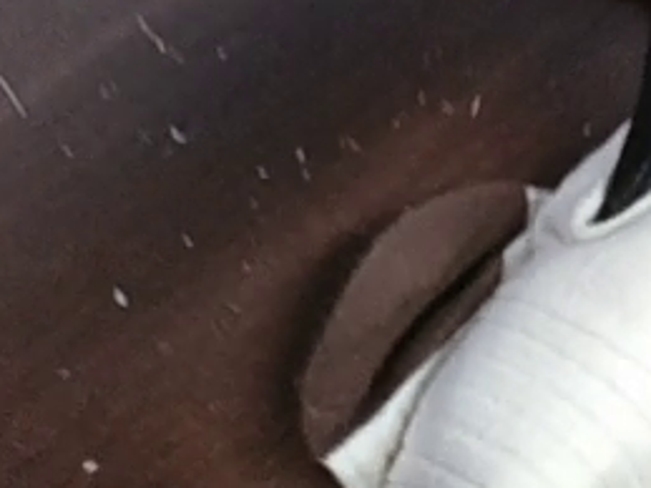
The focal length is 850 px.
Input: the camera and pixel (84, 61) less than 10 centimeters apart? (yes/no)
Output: no
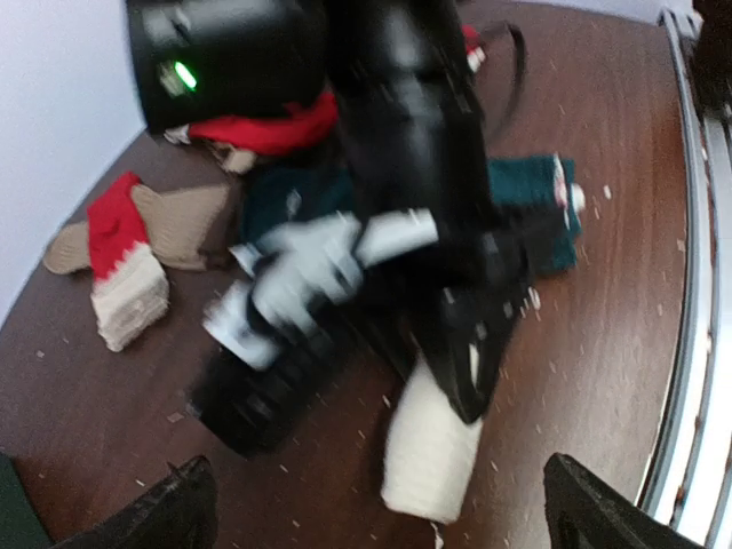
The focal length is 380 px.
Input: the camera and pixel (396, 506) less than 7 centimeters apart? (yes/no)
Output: no
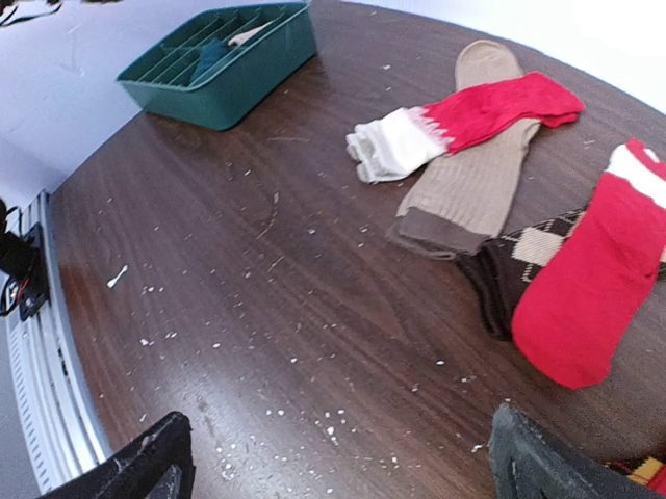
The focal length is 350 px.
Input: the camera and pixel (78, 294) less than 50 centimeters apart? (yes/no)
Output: yes
